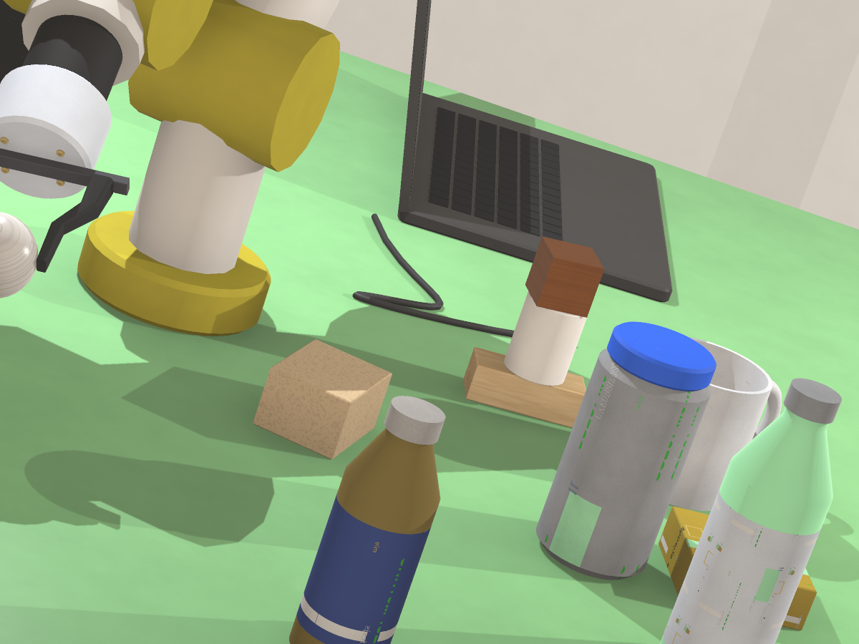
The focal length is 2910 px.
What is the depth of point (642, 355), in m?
1.724
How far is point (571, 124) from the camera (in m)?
5.396
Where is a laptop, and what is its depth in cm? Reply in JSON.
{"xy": [527, 187], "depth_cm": 241.0}
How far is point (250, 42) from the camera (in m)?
1.876
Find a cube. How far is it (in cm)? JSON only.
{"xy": [564, 277], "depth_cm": 194.1}
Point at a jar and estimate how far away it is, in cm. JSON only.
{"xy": [626, 451], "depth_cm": 173.8}
